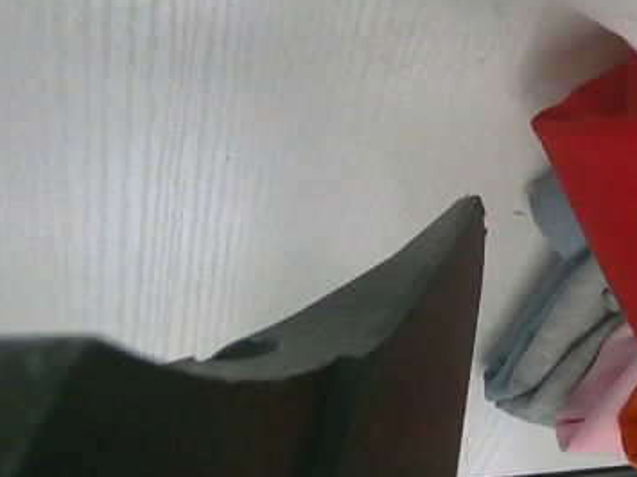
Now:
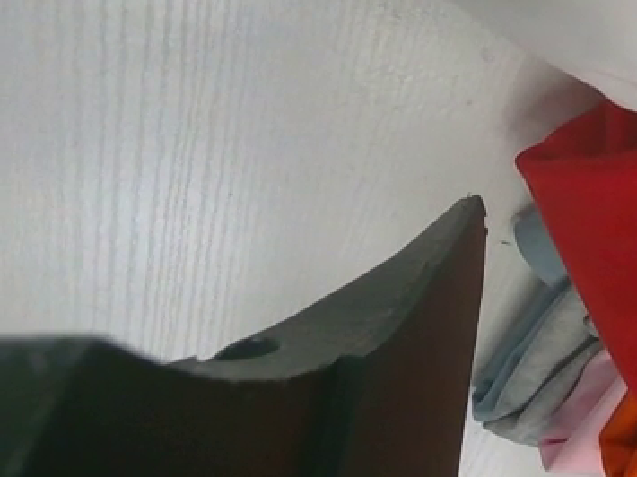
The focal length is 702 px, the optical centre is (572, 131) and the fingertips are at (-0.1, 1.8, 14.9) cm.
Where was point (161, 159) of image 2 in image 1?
[152, 119]
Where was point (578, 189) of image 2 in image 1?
[599, 151]
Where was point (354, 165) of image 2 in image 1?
[359, 128]
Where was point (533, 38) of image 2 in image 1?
out of view
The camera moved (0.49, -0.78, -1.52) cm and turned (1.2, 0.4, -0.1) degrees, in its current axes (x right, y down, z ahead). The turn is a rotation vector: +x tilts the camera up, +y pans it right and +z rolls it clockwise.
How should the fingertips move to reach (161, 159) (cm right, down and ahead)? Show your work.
Match in image 1: (152, 119)
Lens distortion: small
With the camera's turn undone = (152, 119) rotated by (-1.2, -0.4, 0.1) degrees = (145, 133)
Parallax in y = 133 − 159 = -26 px
Pixels from centre = 133 − 131 = 2 px
Depth = (focal length × move down − pixels from centre × move ahead) ÷ parallax = (702 × (-0.78) − 2 × (-1.52)) ÷ (-26) = (-547.56 − (-3.04)) ÷ (-26) = -544.52 ÷ (-26) = 20.9 cm
Right of the camera = (x − centre x) × depth ÷ focal length = (161 − 572) × 20.9 ÷ 702 = -12.2 cm
Down from the camera = (y − centre y) × depth ÷ focal length = (159 − 131) × 20.9 ÷ 702 = 0.8 cm
Offset = (right, down, depth) − fingertips = (-12.2, 0.8, 20.9) − (-0.1, 1.8, 14.9) = (-12.1, -1.0, 6.0) cm
If I closed now, would that point be between the fingertips? no
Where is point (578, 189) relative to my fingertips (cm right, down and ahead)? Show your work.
Match in image 1: (599, 151)
Lens distortion: small
With the camera's turn undone = (599, 151) rotated by (-1.2, -0.4, 0.1) degrees = (594, 166)
Parallax in y = 166 − 189 = -23 px
Pixels from centre = 166 − 131 = 35 px
Depth = (focal length × move down − pixels from centre × move ahead) ÷ parallax = (702 × (-0.78) − 35 × (-1.52)) ÷ (-23) = (-547.56 − (-53.2)) ÷ (-23) = -494.36 ÷ (-23) = 21.5 cm
Right of the camera = (x − centre x) × depth ÷ focal length = (578 − 572) × 21.5 ÷ 702 = 0.2 cm
Down from the camera = (y − centre y) × depth ÷ focal length = (189 − 131) × 21.5 ÷ 702 = 1.8 cm
Offset = (right, down, depth) − fingertips = (0.2, 1.8, 21.5) − (-0.1, 1.8, 14.9) = (0.3, 0.0, 6.6) cm
If I closed now, would that point be between the fingertips? no
